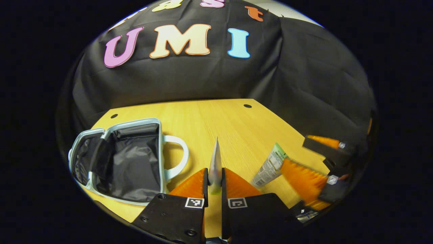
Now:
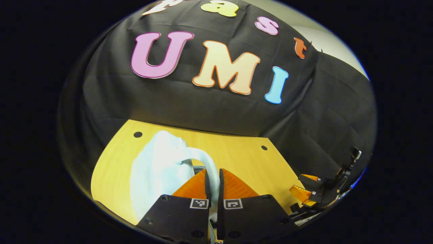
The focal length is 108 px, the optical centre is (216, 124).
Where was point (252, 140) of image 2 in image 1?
[232, 101]
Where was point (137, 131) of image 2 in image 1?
[114, 114]
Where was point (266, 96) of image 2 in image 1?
[229, 52]
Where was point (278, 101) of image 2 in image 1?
[246, 55]
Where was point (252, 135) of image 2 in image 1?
[233, 97]
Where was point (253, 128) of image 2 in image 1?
[228, 89]
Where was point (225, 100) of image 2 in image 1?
[185, 64]
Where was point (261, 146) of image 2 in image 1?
[244, 105]
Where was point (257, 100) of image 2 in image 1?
[220, 58]
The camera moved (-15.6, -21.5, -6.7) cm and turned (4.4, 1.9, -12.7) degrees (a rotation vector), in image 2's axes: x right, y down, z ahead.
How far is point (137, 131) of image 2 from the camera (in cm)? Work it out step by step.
Match in image 1: (114, 114)
Lens distortion: too large to triangulate
Estimated depth ≈ 49.6 cm
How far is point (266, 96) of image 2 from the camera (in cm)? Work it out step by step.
Match in image 1: (229, 52)
Lens distortion: too large to triangulate
Estimated depth ≈ 62.3 cm
